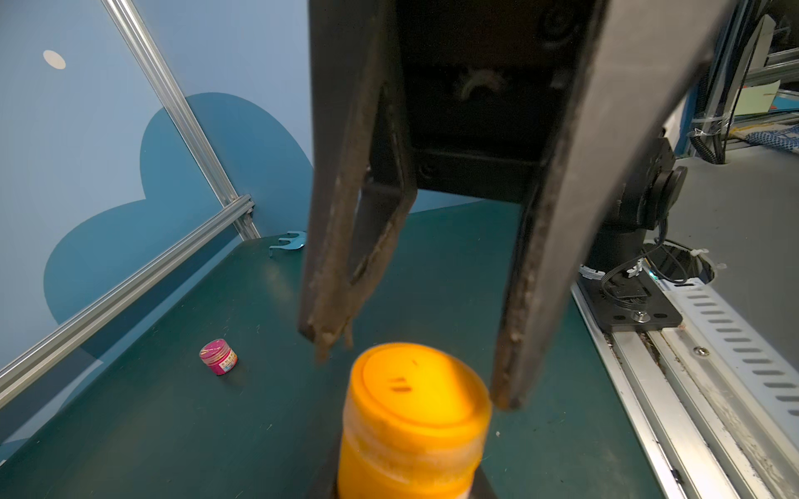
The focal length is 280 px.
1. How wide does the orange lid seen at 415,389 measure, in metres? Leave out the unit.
0.032
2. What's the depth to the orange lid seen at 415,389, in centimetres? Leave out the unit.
6.5
